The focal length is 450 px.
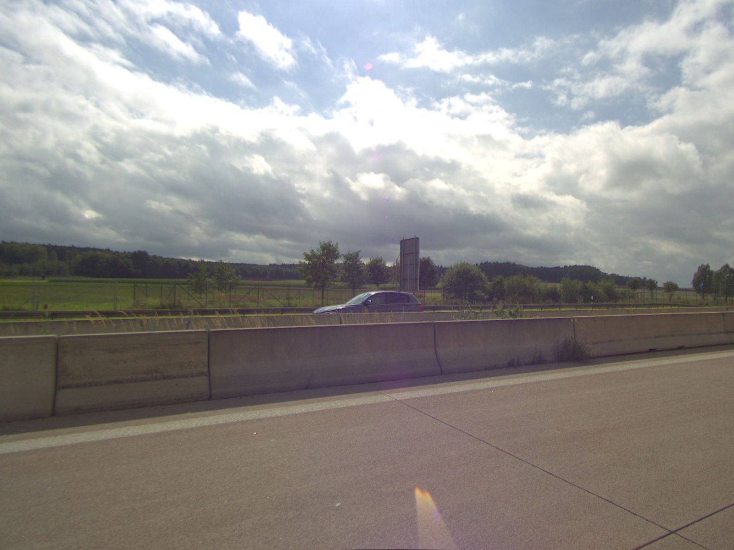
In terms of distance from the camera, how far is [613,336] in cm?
955

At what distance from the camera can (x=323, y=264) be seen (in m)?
56.0

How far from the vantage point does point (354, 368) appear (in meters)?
6.70

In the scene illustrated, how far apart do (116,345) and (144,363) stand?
1.20ft

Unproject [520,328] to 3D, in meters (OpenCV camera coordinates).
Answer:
(2.91, 0.97, 8.39)

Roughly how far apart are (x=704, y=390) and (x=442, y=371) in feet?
12.0

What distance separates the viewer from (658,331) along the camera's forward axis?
34.1ft

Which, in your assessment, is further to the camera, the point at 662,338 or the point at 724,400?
the point at 662,338

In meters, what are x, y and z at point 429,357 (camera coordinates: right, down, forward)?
(1.03, 1.29, 7.28)

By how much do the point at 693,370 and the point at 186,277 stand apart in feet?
152

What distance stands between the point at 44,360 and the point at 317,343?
3.13 meters

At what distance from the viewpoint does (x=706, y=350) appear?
951cm

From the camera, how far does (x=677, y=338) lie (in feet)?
34.6

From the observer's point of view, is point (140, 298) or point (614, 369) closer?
point (614, 369)

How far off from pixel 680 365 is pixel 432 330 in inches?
181

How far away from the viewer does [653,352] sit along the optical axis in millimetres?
9184

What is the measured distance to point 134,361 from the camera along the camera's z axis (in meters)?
5.53

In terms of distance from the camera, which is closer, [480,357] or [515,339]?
[480,357]

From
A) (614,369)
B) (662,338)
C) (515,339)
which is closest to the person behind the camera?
(614,369)

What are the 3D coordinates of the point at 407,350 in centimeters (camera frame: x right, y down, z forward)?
(65, 117, 717)

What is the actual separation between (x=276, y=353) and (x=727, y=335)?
12157mm

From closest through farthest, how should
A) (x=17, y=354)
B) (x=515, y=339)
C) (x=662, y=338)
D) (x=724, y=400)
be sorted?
(x=17, y=354)
(x=724, y=400)
(x=515, y=339)
(x=662, y=338)

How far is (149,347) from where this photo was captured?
561cm
